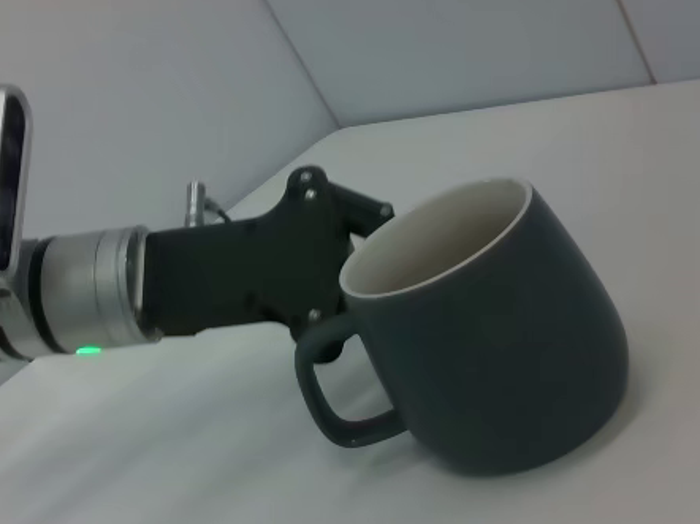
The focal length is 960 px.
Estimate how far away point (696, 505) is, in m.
0.306
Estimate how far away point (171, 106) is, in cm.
87.1
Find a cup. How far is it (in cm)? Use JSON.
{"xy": [501, 337], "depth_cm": 34.0}
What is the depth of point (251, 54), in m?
0.897
